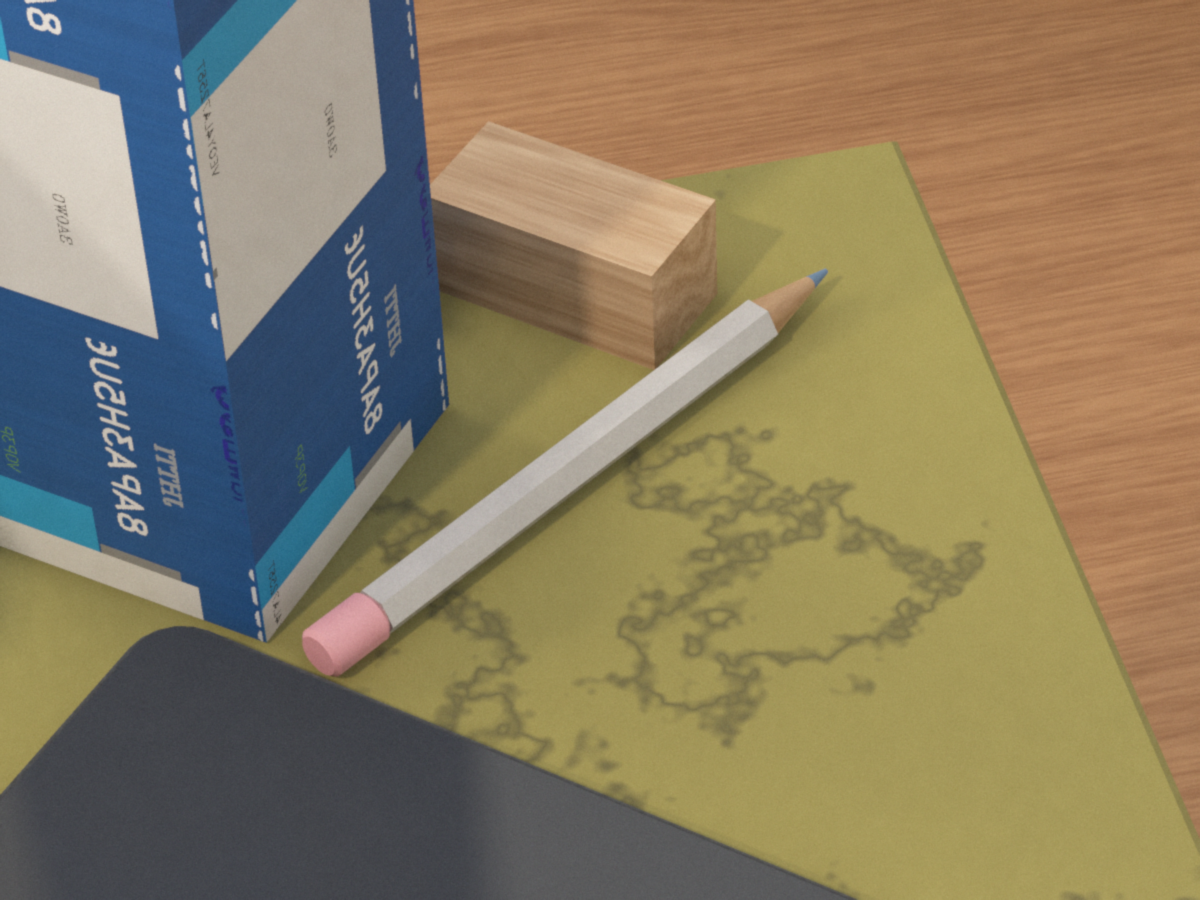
### How far from the camera would you say the block at (574, 244) is? (in cm) A rough figure will do. Just the number.
75

### I'd like the distance from the camera to the pencil at (548, 481). (in cm) A rough figure will do. Just the number.
72

### Need depth of pixel (63, 32) from the camera. (in cm) A rough figure will do. Just the number.
62

### Give the depth of pixel (783, 420) relative to the camera. (in cm) A rough figure will do. Just the number.
75

